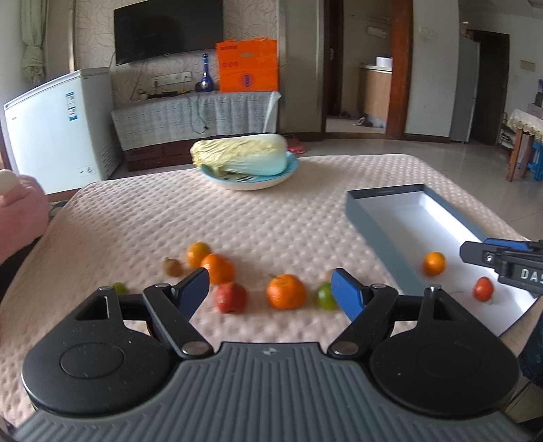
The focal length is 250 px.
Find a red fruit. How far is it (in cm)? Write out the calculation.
Pixel: (231, 297)
Edge pixels: (214, 297), (247, 298)
Apparent size = √((247 − 214)² + (298 − 297)²) = 33 px
Actual size ≈ 3.3 cm
Distance from the camera = focal length × actual size ÷ apparent size = 250 × 3.3 ÷ 33 = 25.0 cm
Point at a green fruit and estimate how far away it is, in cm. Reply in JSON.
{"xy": [324, 296], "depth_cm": 24.5}
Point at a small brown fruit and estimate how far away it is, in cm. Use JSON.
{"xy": [172, 267], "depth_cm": 28.6}
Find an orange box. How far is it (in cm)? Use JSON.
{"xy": [248, 64], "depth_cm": 149.5}
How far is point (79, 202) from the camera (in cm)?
44.7
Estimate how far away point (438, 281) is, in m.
0.263
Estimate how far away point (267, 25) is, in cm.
169.3
